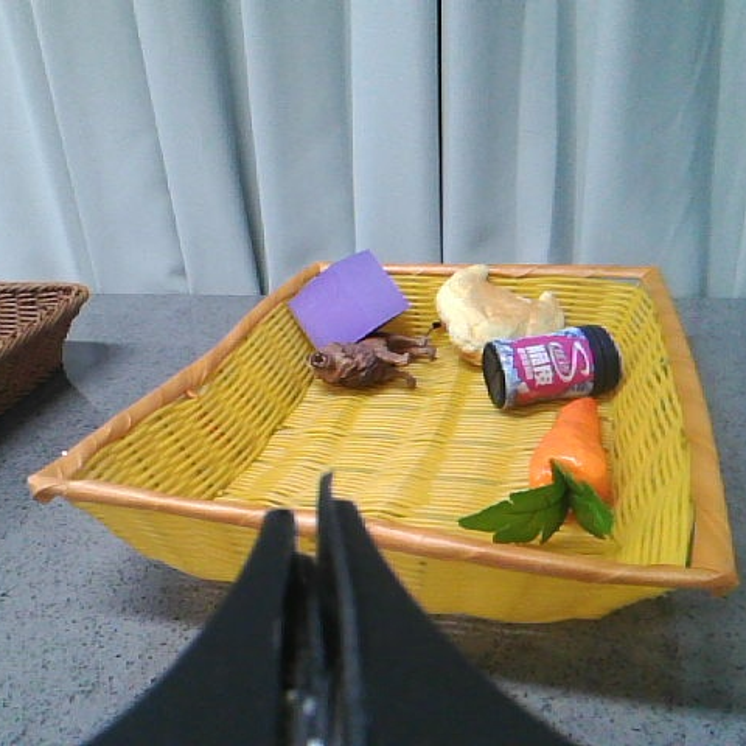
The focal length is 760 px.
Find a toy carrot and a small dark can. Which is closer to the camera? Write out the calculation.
Toy carrot: at (568, 457), depth ≈ 38.5 cm
Small dark can: at (550, 369), depth ≈ 50.6 cm
Depths: 38.5 < 50.6
Closer: toy carrot
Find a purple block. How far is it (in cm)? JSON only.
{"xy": [348, 297], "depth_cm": 58.7}
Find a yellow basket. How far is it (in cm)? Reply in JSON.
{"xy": [412, 451], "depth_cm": 49.0}
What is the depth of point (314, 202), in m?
0.781
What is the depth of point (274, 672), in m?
0.072
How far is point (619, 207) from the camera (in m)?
0.702
